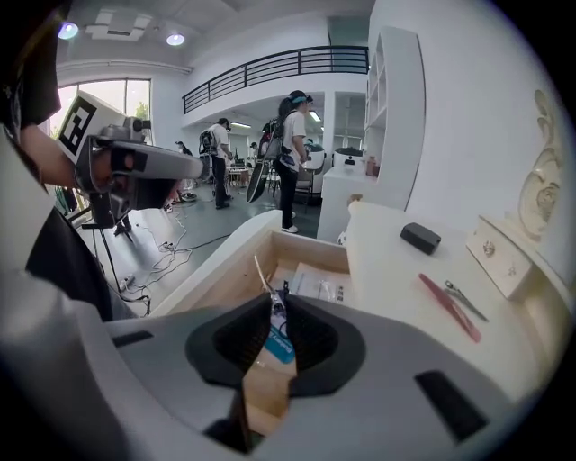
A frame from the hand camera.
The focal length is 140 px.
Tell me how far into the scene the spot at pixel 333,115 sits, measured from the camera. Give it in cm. Somewhere near 226.8 centimeters.
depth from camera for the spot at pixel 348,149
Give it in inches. It's roughly 79.3 inches from the lens.
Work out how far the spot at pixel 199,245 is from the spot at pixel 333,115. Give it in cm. The distance is about 343.4 centimeters.
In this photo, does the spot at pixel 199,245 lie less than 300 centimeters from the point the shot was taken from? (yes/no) Yes.
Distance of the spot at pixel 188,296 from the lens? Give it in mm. Approximately 146 millimeters.
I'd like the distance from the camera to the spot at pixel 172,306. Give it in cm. Somewhere near 12.6 centimeters.
